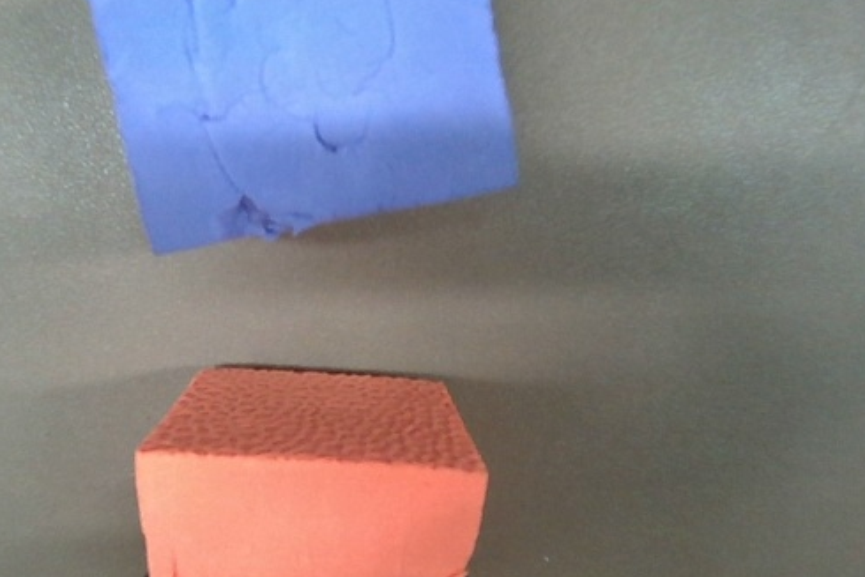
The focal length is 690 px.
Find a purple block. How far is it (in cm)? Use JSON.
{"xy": [298, 64], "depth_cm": 10.6}
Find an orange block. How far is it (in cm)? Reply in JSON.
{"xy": [308, 503], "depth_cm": 11.9}
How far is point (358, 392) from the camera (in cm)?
16.1
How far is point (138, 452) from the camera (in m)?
0.115
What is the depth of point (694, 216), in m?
0.167
